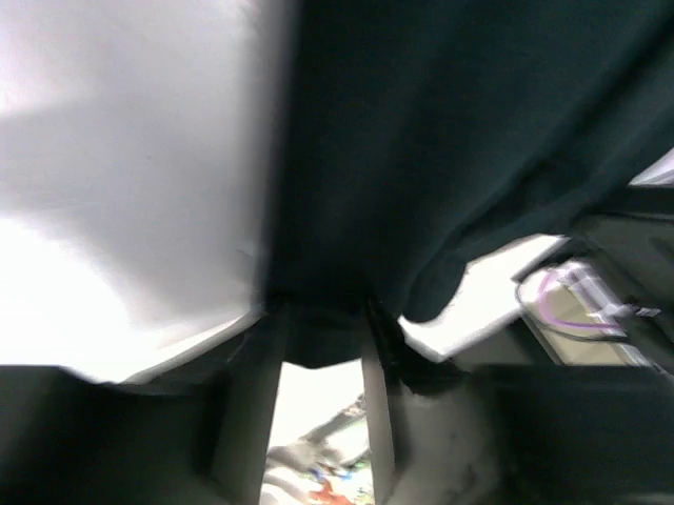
In the actual world, pixel (605, 57) is how far from pixel (591, 85)? [cm] Roughly is fine. Number only. 1
Tell me the distance from the camera to pixel (229, 177). [cm] Roughly is fine. Number only. 9
What depth does the camera see pixel (591, 85) at? [cm] Roughly is fine. Number only. 14
Which one is closer to the lens, pixel (603, 211) or pixel (171, 213), in this image? pixel (171, 213)
depth check: pixel (150, 168) beyond pixel (605, 57)? Write 1 for yes and 0 for no. 0
Distance from camera to pixel (213, 387): does it exceed 10 cm? Write 1 for yes and 0 for no. 0
Give me the direct distance from pixel (171, 213) to pixel (213, 387). [cm] Roughly is fine. Number only. 4
